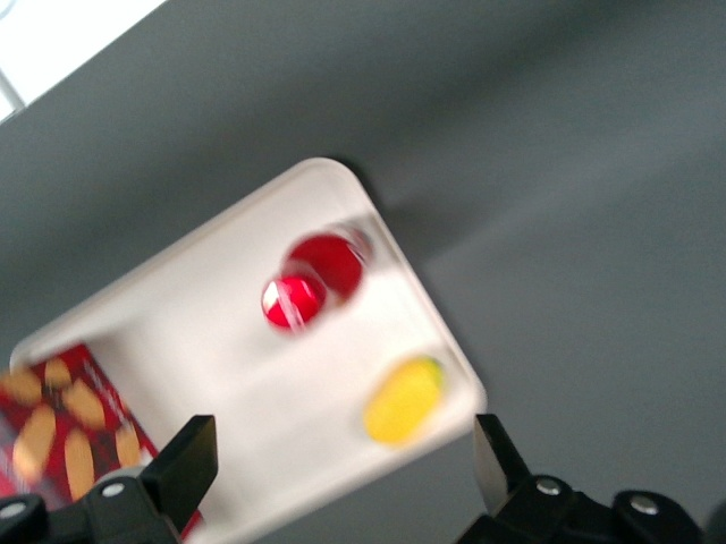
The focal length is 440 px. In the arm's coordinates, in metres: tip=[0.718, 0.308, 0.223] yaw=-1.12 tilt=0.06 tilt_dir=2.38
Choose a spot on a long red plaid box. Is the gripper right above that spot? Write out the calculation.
Long red plaid box: at (62, 425)
Going straight down, the gripper lands at: (372, 295)
Gap right in the image: about -0.239 m
Gap up in the image: about -0.088 m
Image right, in the arm's axes = (cos(yaw), sin(yaw)) = (cos(-1.12), sin(-1.12)) = (0.436, -0.900)
Image up, in the arm's axes = (-sin(yaw), cos(yaw)) = (0.900, 0.436)
Move = gap right * image right + gap up * image up = -0.239 * (0.436, -0.900) + (-0.088) * (0.900, 0.436) = (-0.183, 0.177) m
New position = tip + move = (0.718, 0.308) + (-0.183, 0.177) = (0.535, 0.485) m
Distance to move = sqrt((-0.183)^2 + 0.177^2) = 0.255 m
Lined up (within 0.02 m)? 0.255 >= 0.02, so no
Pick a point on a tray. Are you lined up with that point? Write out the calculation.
Tray: at (227, 374)
Going straight down, the gripper lands at: (372, 295)
Gap right in the image: about -0.134 m
Gap up in the image: about -0.073 m
Image right, in the arm's axes = (cos(yaw), sin(yaw)) = (cos(-1.12), sin(-1.12)) = (0.436, -0.900)
Image up, in the arm's axes = (-sin(yaw), cos(yaw)) = (0.900, 0.436)
Move = gap right * image right + gap up * image up = -0.134 * (0.436, -0.900) + (-0.073) * (0.900, 0.436) = (-0.124, 0.089) m
New position = tip + move = (0.718, 0.308) + (-0.124, 0.089) = (0.594, 0.397) m
Distance to move = sqrt((-0.124)^2 + 0.089^2) = 0.153 m
Lined up (within 0.02 m)? 0.153 >= 0.02, so no
